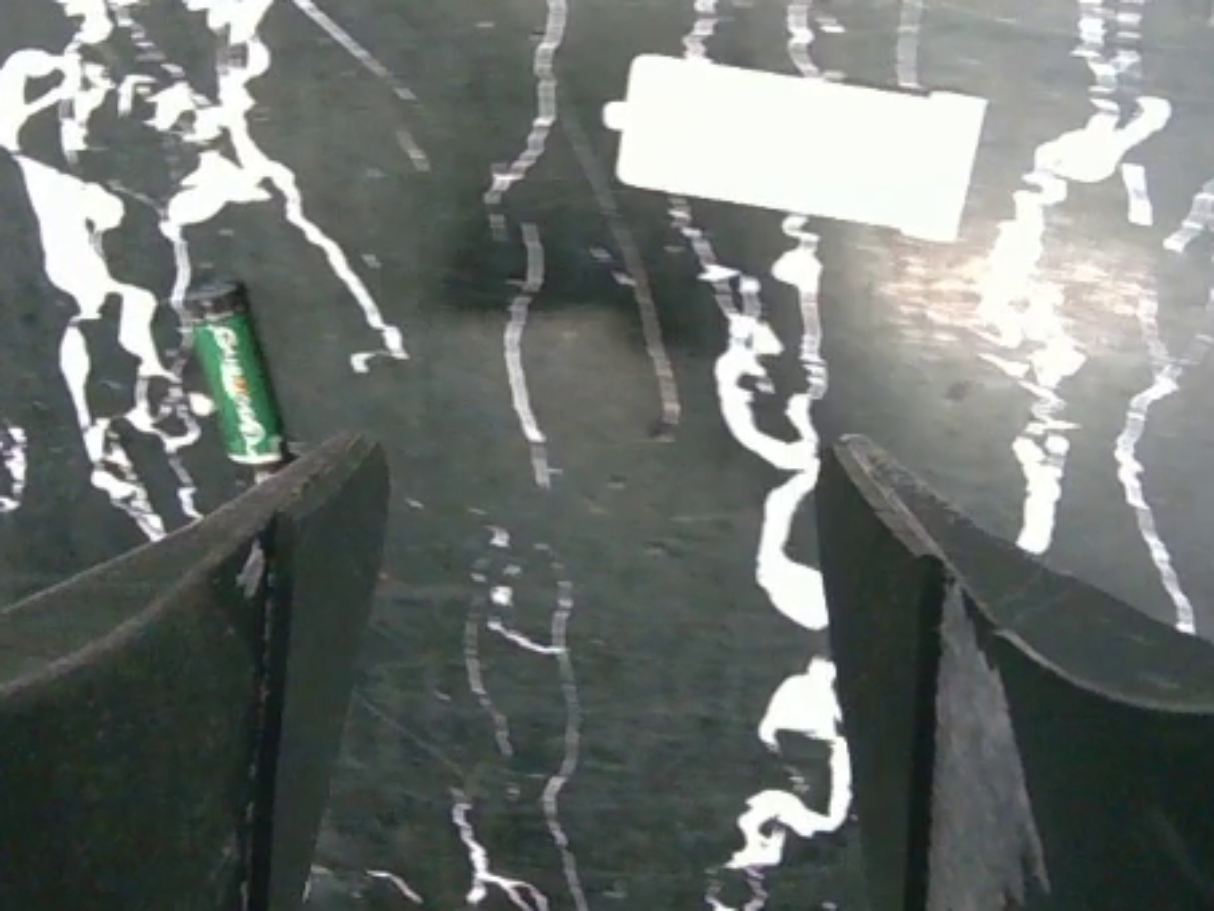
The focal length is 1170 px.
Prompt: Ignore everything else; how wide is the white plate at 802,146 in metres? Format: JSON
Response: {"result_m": 0.024}

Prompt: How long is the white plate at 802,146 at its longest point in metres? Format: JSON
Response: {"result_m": 0.068}

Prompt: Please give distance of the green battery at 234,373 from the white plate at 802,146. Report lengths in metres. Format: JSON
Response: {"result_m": 0.120}

